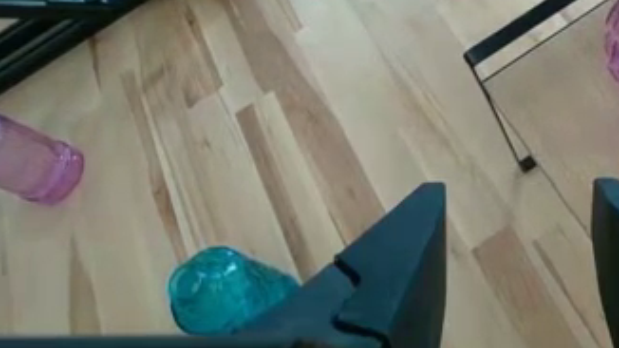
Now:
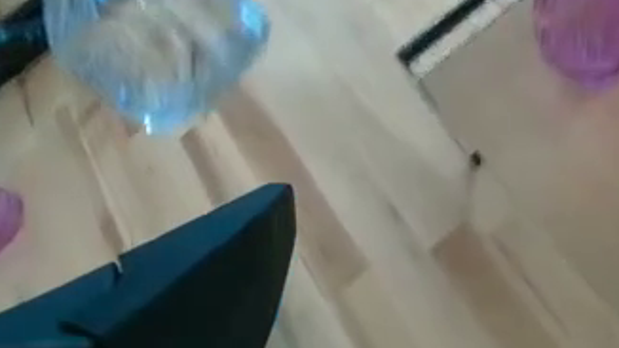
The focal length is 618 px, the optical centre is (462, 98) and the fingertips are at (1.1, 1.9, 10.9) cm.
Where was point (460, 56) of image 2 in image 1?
[525, 62]
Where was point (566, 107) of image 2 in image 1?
out of view
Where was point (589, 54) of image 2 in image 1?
out of view
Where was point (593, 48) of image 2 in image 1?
out of view
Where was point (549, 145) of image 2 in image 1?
[609, 161]
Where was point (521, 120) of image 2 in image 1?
[581, 132]
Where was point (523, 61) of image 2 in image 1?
[589, 74]
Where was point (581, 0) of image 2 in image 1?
out of view
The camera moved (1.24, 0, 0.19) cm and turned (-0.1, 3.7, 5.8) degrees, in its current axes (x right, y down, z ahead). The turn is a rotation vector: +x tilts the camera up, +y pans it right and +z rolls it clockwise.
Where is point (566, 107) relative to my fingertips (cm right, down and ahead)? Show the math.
Match in image 1: out of view, so can't triangulate
Depth by eye: about 34.3 cm
Right of the camera = (x - centre x) * depth / focal length = (566 - 462) * 34.3 / 618 = 5.8 cm
Down from the camera = (y - centre y) * depth / focal length = (107 - 98) * 34.3 / 618 = 0.5 cm
From the fingertips = (right, down, depth) - fingertips = (5.8, 0.5, 34.3) - (1.1, 1.9, 10.9) = (4.7, -1.4, 23.4) cm
Between the fingers? no
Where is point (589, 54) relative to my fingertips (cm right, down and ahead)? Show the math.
Match in image 1: out of view, so can't triangulate
Depth by eye: about 31.0 cm
Right of the camera = (x - centre x) * depth / focal length = (589 - 462) * 31.0 / 618 = 6.4 cm
Down from the camera = (y - centre y) * depth / focal length = (54 - 98) * 31.0 / 618 = -2.2 cm
From the fingertips = (right, down, depth) - fingertips = (6.4, -2.2, 31.0) - (1.1, 1.9, 10.9) = (5.3, -4.1, 20.1) cm
Between the fingers? no
